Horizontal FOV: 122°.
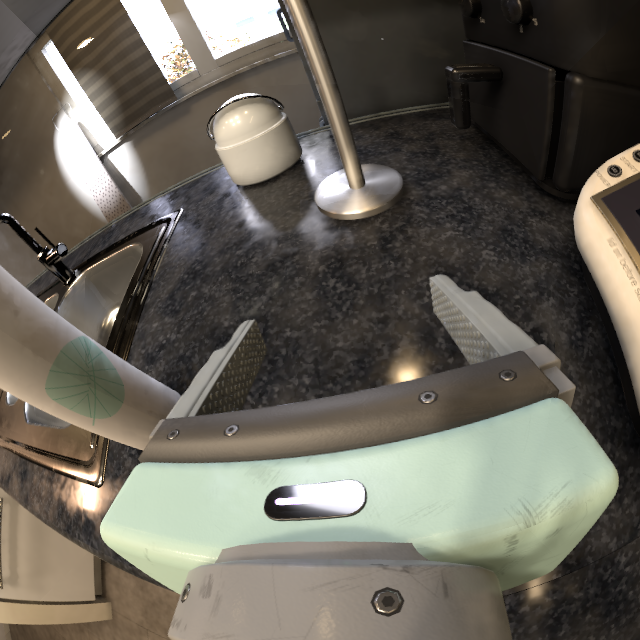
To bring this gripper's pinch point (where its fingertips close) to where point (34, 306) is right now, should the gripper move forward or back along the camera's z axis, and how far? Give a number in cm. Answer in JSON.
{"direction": "back", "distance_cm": 4.6}

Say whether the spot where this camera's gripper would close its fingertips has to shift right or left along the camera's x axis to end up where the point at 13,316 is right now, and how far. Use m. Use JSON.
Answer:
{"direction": "left", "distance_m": 0.209}

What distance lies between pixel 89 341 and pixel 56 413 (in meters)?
0.06

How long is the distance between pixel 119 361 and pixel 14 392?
100 millimetres

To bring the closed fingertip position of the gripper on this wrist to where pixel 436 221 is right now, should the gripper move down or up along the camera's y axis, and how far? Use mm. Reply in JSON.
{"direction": "up", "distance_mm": 111}

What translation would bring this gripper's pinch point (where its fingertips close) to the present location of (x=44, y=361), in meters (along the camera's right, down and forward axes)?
(-0.199, 0.030, -0.046)

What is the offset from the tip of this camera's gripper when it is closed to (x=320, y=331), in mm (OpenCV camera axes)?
(-15, 13, 97)

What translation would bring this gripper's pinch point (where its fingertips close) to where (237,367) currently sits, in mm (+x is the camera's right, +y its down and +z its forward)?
(-58, 27, -35)

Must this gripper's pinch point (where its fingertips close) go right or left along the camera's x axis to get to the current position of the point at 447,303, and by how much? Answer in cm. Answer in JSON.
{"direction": "right", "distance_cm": 4.8}

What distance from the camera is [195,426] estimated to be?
0.258 ft

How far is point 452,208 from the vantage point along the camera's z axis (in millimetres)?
319

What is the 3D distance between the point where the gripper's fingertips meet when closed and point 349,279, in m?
0.13

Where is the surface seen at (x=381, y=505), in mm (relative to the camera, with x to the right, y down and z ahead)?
(10, 31, 43)

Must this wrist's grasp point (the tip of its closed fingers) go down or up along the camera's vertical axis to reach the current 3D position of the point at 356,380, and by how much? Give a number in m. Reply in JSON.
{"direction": "down", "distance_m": 0.053}

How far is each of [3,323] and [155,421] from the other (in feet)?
0.52

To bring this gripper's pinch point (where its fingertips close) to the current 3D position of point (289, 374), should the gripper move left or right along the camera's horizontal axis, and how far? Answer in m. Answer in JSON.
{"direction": "left", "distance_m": 0.043}

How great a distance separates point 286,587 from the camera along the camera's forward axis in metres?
0.03

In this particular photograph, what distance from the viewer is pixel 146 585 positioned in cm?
87.6

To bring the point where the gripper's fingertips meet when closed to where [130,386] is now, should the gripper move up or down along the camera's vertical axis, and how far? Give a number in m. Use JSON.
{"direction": "down", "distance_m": 0.059}

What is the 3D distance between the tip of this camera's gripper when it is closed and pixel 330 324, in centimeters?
9.9
